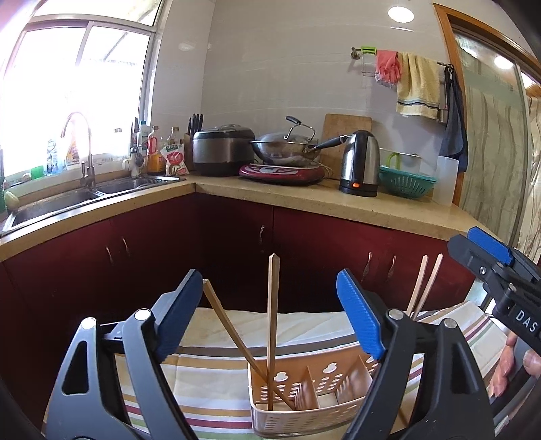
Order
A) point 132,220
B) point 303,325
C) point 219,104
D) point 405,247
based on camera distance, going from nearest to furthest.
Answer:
point 303,325, point 405,247, point 132,220, point 219,104

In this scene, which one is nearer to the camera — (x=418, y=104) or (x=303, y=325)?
(x=303, y=325)

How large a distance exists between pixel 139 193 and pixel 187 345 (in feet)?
1.690

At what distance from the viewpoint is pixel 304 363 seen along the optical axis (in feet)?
0.561

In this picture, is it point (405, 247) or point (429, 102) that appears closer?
point (405, 247)

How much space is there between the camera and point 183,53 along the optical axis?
1.051 m

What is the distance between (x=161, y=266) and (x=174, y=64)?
4.321 feet

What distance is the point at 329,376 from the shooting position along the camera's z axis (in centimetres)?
19.1

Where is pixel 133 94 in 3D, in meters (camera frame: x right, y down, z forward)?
(-0.883, -0.798, 0.946)

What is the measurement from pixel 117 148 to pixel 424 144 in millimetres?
1687

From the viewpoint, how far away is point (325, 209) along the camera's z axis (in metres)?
0.568

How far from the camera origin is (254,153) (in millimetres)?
963

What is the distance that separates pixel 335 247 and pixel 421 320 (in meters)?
0.328

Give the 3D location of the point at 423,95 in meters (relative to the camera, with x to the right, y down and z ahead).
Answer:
(0.702, -0.566, 0.633)

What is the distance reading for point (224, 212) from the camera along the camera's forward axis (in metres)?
0.762

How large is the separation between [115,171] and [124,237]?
626 millimetres

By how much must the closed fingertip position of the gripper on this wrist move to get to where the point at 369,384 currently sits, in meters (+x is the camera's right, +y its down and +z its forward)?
(0.109, 0.147, 0.024)

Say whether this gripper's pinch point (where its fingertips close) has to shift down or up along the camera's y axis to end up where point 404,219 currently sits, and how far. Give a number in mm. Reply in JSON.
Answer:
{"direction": "up", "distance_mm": 32}

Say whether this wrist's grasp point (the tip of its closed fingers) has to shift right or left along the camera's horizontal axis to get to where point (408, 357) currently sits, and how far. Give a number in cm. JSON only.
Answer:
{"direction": "right", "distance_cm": 4.7}

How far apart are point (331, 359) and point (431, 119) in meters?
1.142

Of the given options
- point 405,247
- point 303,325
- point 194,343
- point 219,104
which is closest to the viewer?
point 194,343

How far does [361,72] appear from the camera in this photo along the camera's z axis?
830mm

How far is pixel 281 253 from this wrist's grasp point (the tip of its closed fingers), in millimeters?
560

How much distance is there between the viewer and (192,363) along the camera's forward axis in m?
0.268

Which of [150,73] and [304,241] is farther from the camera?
[150,73]

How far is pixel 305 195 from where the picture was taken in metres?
0.630

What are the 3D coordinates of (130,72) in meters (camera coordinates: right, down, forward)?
(-0.906, -0.946, 0.860)
